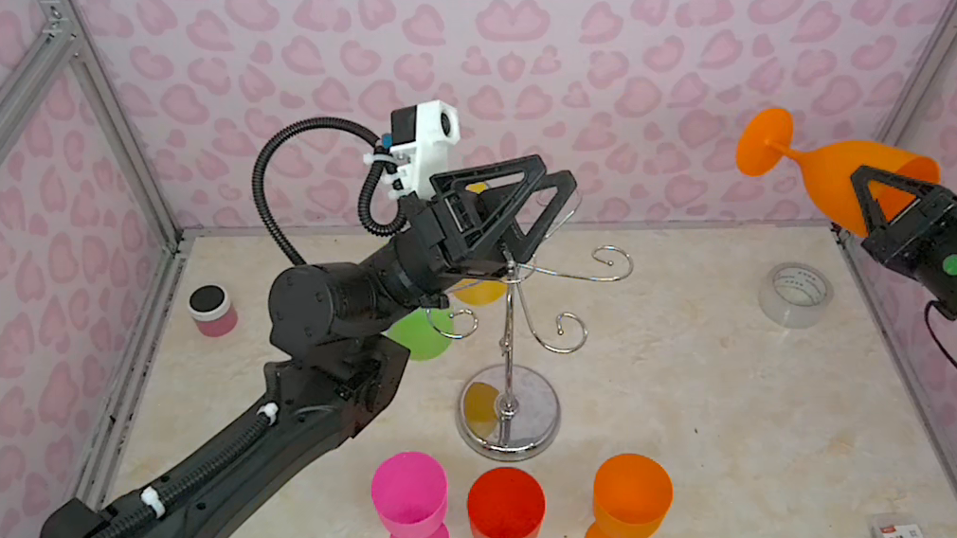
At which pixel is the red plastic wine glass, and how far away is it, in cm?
(506, 506), 75.2 cm
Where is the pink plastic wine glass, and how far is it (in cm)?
(410, 493), 79.3 cm
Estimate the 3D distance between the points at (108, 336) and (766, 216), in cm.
111.1
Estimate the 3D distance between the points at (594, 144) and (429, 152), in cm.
64.8
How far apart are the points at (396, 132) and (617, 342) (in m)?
0.625
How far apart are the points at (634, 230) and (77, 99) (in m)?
0.884
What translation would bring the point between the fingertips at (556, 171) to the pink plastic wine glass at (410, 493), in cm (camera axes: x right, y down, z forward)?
-12.9, 31.2, 28.5
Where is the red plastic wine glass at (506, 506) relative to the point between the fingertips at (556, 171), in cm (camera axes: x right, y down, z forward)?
-2.4, 31.4, 24.3
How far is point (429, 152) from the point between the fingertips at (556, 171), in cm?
10.3
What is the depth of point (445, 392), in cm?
102.1
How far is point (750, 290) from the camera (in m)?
1.145
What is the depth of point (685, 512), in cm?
91.1
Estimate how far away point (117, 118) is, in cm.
105.9
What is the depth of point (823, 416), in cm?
100.4
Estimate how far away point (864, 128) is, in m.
1.116
